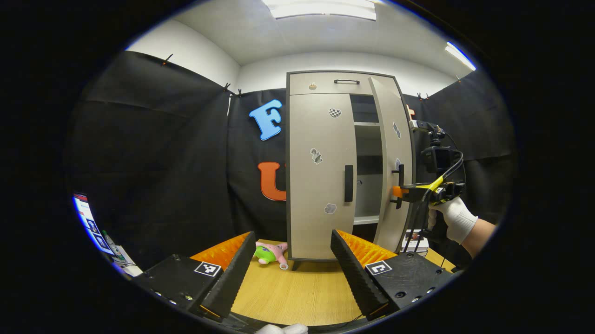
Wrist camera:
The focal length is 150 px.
* **the beige shoe cabinet at pixel [320, 83] observed depth:** 534 mm
* **the dark vertical handle at pixel [348, 183] observed depth:** 516 mm
* **the point at [318, 223] observed depth:** 556 mm
* **the point at [339, 118] observed depth:** 525 mm
* **the point at [343, 79] observed depth:** 506 mm
* **the point at [271, 125] observed depth:** 1031 mm
